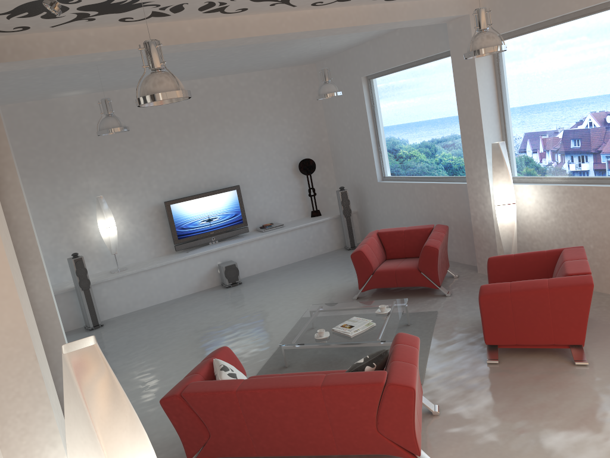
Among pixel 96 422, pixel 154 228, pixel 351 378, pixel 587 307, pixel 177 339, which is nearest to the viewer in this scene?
pixel 96 422

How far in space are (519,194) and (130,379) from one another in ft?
16.7

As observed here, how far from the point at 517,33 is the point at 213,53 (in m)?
3.74

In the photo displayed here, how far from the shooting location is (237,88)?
952 centimetres

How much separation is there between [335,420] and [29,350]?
2.11m

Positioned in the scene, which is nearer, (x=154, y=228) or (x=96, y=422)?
(x=96, y=422)

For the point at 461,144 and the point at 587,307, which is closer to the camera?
the point at 587,307

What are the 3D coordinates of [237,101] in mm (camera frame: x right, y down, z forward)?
(-1222, -2299, 9549)

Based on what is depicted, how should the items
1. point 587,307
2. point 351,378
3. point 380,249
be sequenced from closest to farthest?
point 351,378, point 587,307, point 380,249

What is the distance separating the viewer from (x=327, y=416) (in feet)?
11.4

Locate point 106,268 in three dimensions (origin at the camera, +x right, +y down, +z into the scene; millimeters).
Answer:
(-3314, 651, 8813)

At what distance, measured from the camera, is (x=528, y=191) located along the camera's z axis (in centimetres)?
640

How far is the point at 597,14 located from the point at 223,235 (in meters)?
6.43

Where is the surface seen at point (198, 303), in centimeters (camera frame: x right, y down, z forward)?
(-166, 116, 827)

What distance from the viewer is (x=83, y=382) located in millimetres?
1779

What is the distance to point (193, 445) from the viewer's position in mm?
3832

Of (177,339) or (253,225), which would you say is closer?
(177,339)

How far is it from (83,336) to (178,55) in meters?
4.24

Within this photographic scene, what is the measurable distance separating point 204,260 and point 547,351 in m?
5.71

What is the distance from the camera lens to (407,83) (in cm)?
810

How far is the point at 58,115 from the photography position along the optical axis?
8289mm

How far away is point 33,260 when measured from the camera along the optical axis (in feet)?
14.6

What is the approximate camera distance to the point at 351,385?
132 inches
